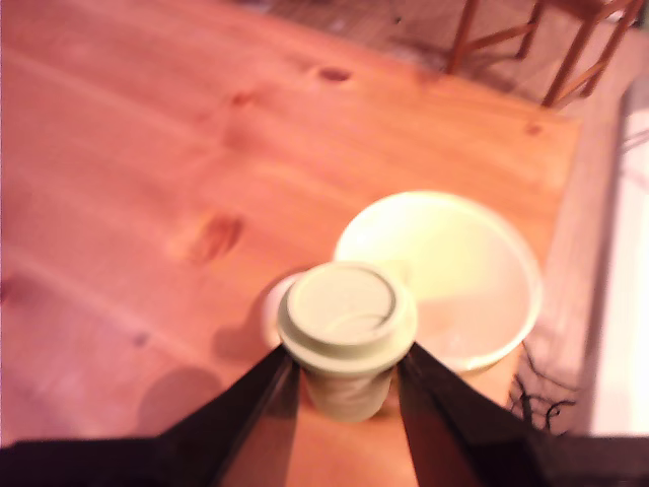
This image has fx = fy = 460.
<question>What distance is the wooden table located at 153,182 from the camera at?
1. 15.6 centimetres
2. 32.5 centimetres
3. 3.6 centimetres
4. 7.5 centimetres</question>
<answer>2</answer>
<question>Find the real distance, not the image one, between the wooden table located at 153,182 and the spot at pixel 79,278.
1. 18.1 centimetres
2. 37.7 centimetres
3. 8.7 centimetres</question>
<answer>3</answer>
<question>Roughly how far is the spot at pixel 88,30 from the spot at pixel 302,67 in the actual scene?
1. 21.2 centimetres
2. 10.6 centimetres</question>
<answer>1</answer>
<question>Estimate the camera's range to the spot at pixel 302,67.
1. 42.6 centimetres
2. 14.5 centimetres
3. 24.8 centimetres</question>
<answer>1</answer>
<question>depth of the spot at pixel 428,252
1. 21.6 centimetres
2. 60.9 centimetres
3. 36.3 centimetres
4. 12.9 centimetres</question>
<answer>1</answer>
